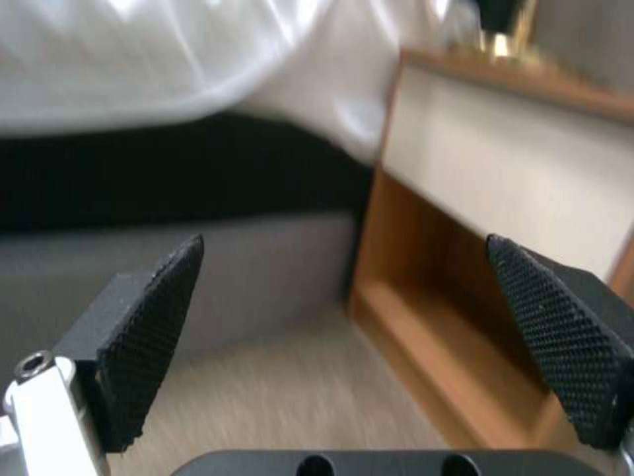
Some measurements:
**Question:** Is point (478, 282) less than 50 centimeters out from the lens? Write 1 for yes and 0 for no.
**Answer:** 0

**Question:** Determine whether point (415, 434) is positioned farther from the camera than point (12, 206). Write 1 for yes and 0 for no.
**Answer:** 1

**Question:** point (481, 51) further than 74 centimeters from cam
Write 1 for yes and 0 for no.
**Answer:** 0

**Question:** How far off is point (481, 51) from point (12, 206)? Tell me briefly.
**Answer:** Approximately 65.5 centimeters.

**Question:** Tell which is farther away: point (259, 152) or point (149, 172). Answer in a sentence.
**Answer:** It would be point (259, 152).

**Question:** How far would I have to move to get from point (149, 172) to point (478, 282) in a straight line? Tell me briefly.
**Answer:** Somewhere around 68.8 centimeters.

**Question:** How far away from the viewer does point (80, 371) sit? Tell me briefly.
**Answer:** Looks like 6.9 centimeters.

